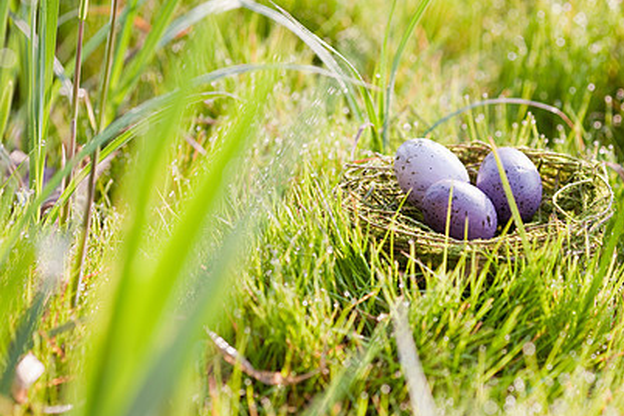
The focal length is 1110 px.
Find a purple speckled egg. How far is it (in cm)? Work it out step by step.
Location: (517, 183)
Edge pixels: (491, 152), (531, 218)
Size in pixels = sqrt((531 - 491)^2 + (218 - 152)^2) = 77 px
True size ≈ 3.1 cm
Depth = focal length * true size / size in pixels = 1110 * 3.1 / 77 = 44.7 cm
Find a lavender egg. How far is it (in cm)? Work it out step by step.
Location: (460, 210)
Edge pixels: (424, 196), (495, 225)
Size in pixels = sqrt((495 - 424)^2 + (225 - 196)^2) = 77 px
True size ≈ 3.0 cm
Depth = focal length * true size / size in pixels = 1110 * 3.0 / 77 = 43.2 cm
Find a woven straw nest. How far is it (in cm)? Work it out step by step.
Location: (551, 222)
Edge pixels: (343, 207), (610, 207)
Size in pixels = 610 - 343 = 267 px
True size ≈ 10.6 cm
Depth = focal length * true size / size in pixels = 1110 * 10.6 / 267 = 44.1 cm
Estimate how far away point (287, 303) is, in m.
0.379
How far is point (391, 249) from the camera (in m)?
0.411
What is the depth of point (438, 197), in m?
0.429
